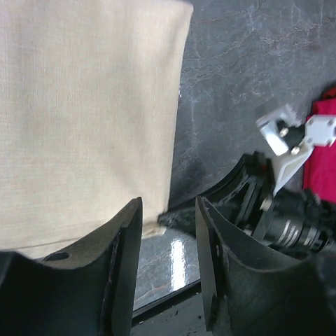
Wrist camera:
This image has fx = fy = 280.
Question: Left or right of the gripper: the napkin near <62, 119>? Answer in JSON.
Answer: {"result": "left"}

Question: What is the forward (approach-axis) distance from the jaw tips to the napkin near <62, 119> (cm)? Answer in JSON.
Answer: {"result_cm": 10.1}

